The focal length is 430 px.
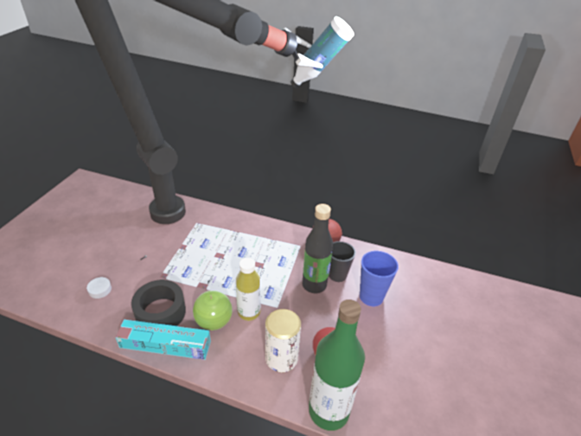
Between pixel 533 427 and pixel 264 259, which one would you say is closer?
pixel 533 427

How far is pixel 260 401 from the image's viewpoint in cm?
79.8

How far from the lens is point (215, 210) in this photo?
122.0 cm

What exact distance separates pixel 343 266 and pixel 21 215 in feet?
2.97

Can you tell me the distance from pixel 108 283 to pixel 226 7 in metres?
0.69

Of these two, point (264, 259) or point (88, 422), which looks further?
point (88, 422)

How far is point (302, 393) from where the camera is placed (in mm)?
816

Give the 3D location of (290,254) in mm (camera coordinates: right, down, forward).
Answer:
(-1, 95, 1097)

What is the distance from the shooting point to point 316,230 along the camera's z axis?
901mm

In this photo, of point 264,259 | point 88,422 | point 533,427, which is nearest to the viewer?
point 533,427

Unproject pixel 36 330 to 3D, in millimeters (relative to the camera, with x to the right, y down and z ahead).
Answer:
(-1146, 507, 1875)

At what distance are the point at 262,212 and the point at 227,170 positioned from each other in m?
0.50

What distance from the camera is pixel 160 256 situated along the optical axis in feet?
3.52

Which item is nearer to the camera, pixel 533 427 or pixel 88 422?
pixel 533 427

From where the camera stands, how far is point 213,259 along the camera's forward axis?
3.521ft

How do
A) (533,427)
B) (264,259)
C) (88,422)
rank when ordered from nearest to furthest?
(533,427) < (264,259) < (88,422)

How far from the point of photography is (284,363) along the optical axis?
82.2cm

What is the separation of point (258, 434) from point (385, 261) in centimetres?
99.6

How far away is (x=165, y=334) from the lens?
0.85 m

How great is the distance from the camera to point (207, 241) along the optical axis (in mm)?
1120

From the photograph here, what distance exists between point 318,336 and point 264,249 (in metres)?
0.33

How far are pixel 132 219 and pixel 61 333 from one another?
1.237ft

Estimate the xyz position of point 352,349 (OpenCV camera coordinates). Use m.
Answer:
(0.091, 0.193, 0.635)
